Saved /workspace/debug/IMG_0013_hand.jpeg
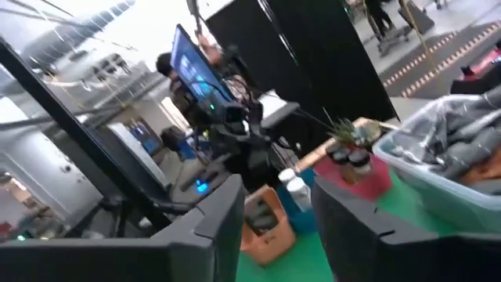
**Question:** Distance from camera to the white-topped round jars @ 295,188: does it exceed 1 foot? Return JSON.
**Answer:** {"value": true}

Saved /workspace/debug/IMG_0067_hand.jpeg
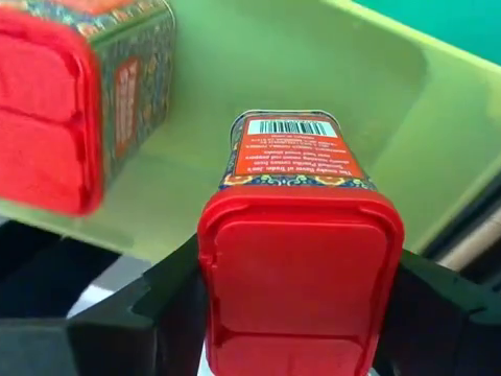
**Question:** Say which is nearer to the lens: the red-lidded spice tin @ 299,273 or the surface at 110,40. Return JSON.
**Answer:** {"value": "red-lidded spice tin @ 299,273"}

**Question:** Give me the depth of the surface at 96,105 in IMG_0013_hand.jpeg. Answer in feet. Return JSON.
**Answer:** {"value_ft": 13.5}

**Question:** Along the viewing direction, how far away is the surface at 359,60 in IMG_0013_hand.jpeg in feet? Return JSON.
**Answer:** {"value_ft": 7.7}

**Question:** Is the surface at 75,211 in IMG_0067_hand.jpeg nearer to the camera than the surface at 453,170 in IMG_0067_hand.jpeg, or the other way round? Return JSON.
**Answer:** {"value": "surface at 75,211 in IMG_0067_hand.jpeg"}

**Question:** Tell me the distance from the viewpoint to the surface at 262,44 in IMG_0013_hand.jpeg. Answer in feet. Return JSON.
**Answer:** {"value_ft": 8.0}

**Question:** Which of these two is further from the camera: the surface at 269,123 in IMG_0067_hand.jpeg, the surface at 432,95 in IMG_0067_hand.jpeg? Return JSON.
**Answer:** {"value": "surface at 432,95 in IMG_0067_hand.jpeg"}

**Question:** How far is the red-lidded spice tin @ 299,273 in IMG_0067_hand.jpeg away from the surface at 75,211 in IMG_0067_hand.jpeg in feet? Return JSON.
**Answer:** {"value_ft": 0.3}

